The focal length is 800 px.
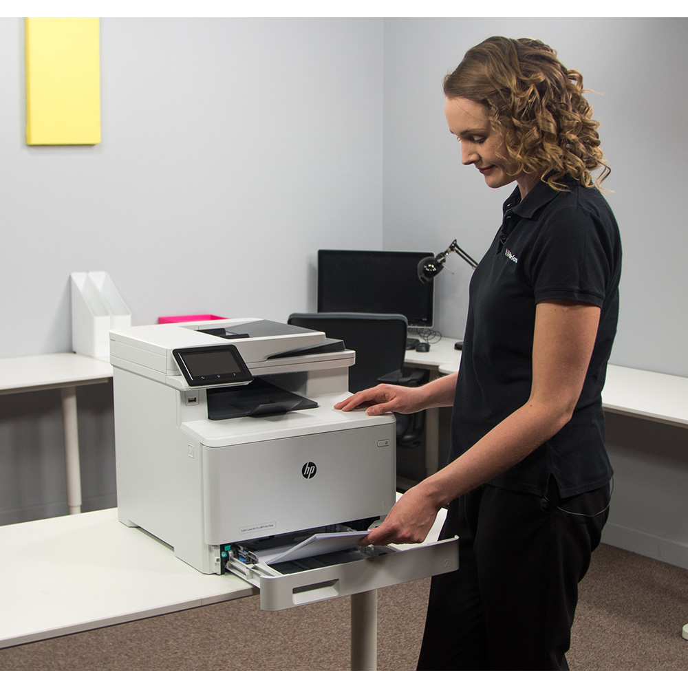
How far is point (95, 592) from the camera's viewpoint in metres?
1.41

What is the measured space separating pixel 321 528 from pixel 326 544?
226mm

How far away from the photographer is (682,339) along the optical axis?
319cm

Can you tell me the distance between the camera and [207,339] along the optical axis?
1.60 m

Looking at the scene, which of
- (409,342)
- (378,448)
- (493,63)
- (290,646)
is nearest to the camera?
(493,63)

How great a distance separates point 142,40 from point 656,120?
227cm

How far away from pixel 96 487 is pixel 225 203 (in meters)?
1.51

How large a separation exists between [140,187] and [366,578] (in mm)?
2801

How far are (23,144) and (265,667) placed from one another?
7.75ft

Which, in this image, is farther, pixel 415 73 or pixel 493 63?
pixel 415 73

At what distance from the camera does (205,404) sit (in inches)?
59.6

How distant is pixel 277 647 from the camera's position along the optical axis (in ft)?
8.34

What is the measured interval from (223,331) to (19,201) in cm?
209

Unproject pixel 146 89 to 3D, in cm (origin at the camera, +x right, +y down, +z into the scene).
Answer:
(-91, -117, 368)

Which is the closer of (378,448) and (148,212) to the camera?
(378,448)

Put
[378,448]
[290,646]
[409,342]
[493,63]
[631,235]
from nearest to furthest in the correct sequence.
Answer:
[493,63] < [378,448] < [290,646] < [631,235] < [409,342]

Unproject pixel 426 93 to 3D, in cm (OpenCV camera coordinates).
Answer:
(43, -131, 416)

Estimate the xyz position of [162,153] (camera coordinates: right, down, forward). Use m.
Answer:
(-0.86, -0.90, 3.76)

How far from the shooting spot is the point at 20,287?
3.46 meters

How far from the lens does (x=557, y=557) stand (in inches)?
52.0

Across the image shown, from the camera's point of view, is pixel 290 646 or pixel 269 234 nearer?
pixel 290 646

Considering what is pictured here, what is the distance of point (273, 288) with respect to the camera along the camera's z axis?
13.8ft

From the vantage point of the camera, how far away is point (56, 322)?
357 centimetres
